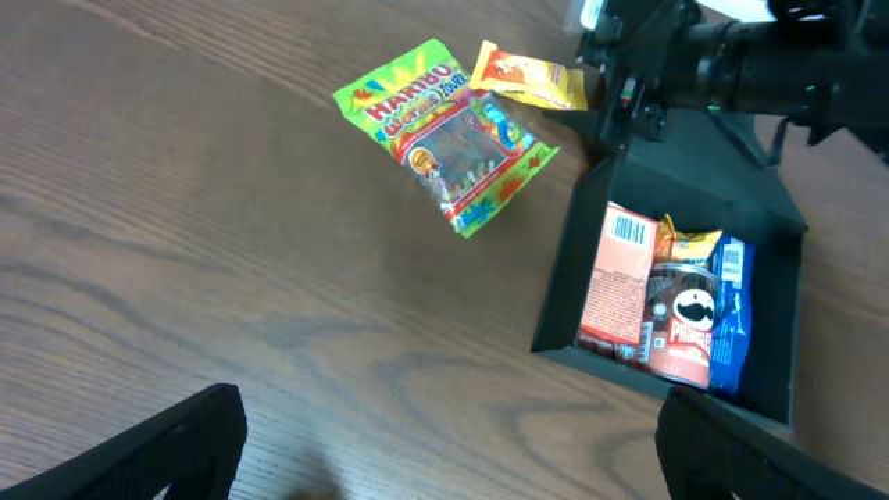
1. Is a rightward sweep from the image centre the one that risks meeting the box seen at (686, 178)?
Yes
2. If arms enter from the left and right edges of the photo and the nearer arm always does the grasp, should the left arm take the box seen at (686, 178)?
No
